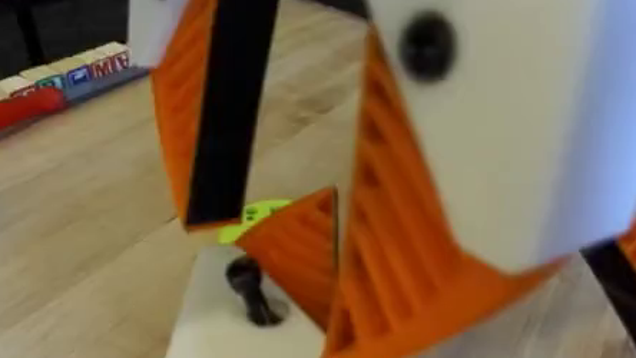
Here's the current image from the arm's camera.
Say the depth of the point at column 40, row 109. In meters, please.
0.535 m

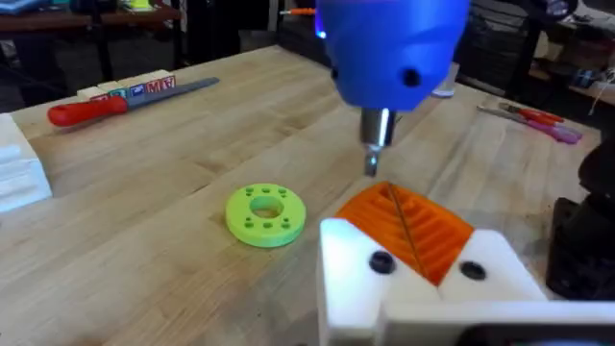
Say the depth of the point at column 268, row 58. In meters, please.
0.838 m

